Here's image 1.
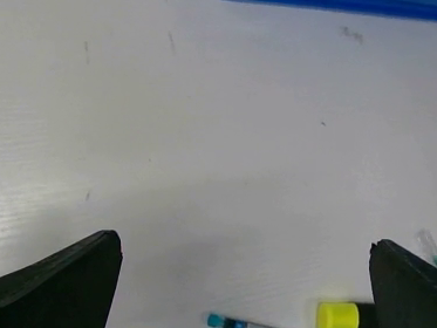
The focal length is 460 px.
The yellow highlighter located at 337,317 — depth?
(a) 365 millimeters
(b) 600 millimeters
(a) 365 millimeters
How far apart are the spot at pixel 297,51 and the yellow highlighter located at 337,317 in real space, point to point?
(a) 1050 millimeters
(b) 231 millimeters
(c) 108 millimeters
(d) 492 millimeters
(b) 231 millimeters
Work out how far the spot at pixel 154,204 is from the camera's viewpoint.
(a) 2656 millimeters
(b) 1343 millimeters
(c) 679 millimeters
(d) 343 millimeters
(d) 343 millimeters
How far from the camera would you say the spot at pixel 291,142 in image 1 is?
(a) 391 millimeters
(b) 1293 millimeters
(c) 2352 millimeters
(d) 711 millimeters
(a) 391 millimeters
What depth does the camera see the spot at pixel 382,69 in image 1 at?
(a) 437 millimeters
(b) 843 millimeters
(a) 437 millimeters
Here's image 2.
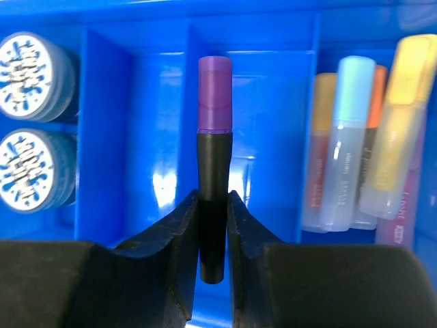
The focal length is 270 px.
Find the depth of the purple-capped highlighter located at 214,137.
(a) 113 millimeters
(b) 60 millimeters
(a) 113 millimeters
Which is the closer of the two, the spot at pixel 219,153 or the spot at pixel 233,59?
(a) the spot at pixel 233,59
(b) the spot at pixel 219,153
(b) the spot at pixel 219,153
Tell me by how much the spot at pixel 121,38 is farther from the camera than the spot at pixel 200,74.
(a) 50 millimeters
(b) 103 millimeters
(b) 103 millimeters
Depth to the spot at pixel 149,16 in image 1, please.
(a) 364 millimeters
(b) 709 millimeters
(a) 364 millimeters
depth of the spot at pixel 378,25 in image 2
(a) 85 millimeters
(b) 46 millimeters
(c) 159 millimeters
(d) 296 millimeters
(c) 159 millimeters
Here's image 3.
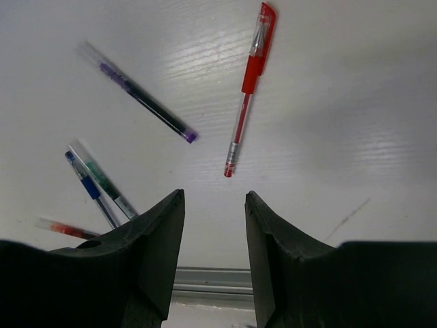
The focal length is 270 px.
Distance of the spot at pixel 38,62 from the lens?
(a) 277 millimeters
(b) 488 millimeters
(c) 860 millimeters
(a) 277 millimeters
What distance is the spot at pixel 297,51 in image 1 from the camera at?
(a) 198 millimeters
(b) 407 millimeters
(b) 407 millimeters
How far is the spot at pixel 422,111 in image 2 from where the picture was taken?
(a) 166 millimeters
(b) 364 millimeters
(a) 166 millimeters
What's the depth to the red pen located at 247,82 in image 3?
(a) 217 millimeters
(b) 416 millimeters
(a) 217 millimeters
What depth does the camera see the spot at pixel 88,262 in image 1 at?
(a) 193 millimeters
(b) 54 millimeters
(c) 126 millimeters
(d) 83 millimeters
(c) 126 millimeters
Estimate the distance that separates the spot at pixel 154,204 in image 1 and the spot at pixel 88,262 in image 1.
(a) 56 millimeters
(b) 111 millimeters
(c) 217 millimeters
(c) 217 millimeters
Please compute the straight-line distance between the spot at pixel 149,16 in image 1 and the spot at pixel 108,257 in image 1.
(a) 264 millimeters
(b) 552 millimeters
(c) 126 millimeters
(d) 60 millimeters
(a) 264 millimeters
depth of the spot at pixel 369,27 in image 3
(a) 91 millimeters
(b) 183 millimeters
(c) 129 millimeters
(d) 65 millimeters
(b) 183 millimeters
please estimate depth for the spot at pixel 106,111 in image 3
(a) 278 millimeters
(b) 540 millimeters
(a) 278 millimeters
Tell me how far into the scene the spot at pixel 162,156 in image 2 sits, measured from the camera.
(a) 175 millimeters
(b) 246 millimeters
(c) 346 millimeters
(b) 246 millimeters
